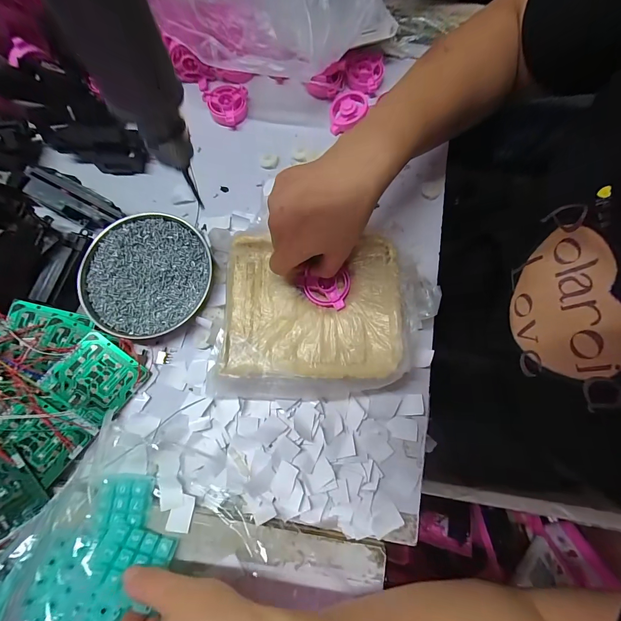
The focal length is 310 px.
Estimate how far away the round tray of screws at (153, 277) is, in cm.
33.2
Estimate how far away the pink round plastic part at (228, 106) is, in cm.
39.2
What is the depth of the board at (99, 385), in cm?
30.7
